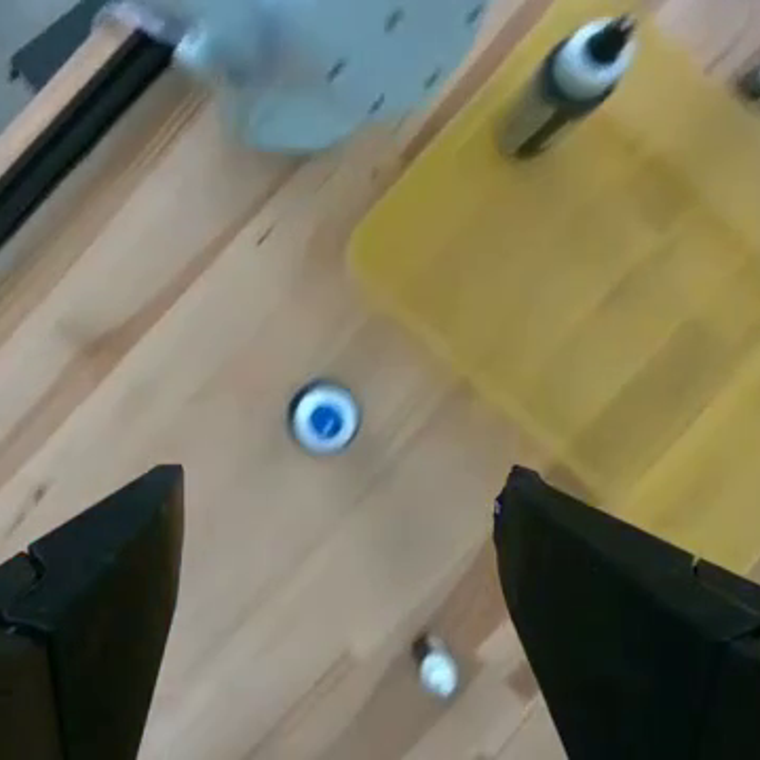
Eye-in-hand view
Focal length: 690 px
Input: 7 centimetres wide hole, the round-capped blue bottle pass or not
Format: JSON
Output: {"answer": true}
